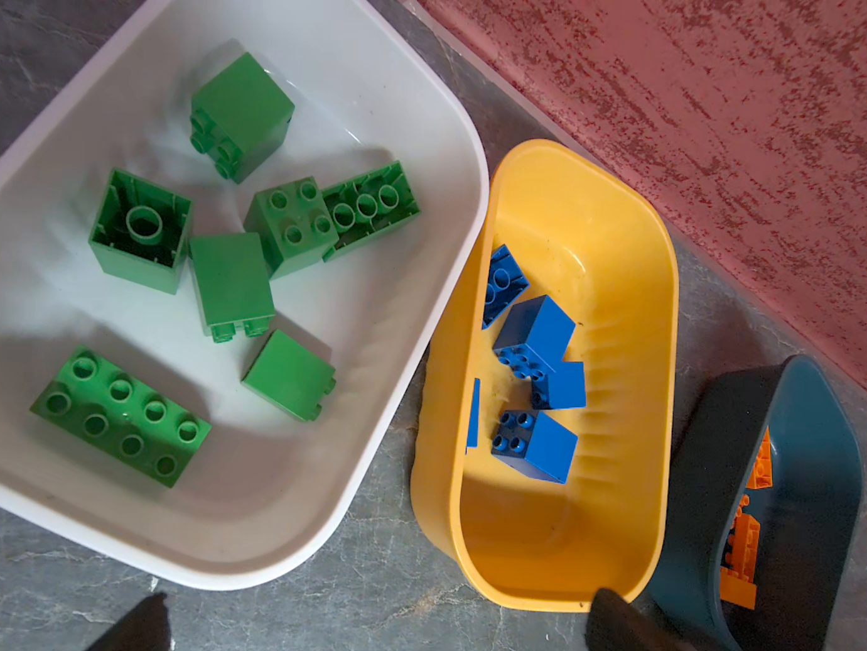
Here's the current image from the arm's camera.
<question>The white tub @ (0, 294) would end up on which side, right or left, if the picture were turned through 360°?</question>
<answer>left</answer>
<question>If this photo were mirrored left to right, would the part of the white tub @ (0, 294) end up on the right half?</question>
<answer>yes</answer>
